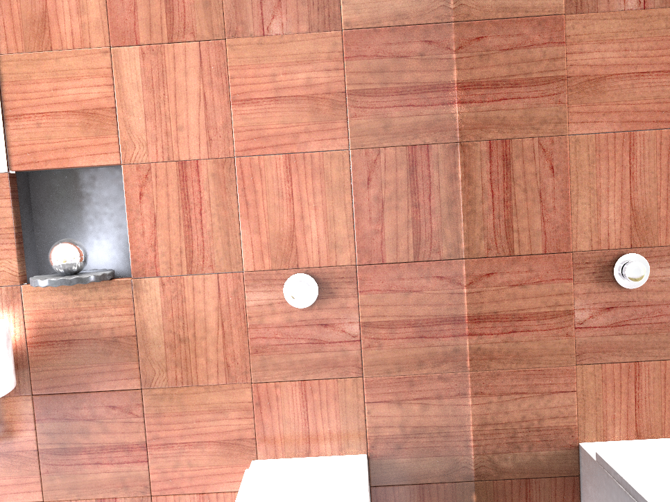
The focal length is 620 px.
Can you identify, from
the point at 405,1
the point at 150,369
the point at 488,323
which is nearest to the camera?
the point at 488,323

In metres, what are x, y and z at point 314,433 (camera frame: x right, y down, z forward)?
(-0.06, 0.52, 1.75)

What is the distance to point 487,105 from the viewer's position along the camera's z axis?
4.31 feet

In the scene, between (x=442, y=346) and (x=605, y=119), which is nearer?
(x=605, y=119)

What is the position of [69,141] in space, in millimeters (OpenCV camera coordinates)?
(-734, -303, 1695)

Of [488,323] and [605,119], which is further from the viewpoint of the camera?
[488,323]

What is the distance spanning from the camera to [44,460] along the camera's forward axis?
1773mm

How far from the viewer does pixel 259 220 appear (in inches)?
66.9

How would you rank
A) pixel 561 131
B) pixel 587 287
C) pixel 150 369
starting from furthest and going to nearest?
pixel 150 369 > pixel 561 131 > pixel 587 287

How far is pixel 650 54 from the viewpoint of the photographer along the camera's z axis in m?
0.62

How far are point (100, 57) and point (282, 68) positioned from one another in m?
0.50

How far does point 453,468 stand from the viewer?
174 centimetres

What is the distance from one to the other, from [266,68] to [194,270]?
0.59 m

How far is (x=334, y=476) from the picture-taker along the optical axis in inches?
61.7

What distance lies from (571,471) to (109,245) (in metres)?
1.41

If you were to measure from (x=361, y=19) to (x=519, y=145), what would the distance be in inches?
29.1

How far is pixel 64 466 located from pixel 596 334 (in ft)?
5.15

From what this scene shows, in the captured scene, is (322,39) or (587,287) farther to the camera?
(322,39)

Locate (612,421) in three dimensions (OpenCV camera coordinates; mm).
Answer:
(346, 213, 768)

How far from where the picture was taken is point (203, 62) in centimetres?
167

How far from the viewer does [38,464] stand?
177cm

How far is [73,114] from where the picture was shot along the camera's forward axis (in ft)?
5.54

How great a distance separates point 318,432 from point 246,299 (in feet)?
1.41
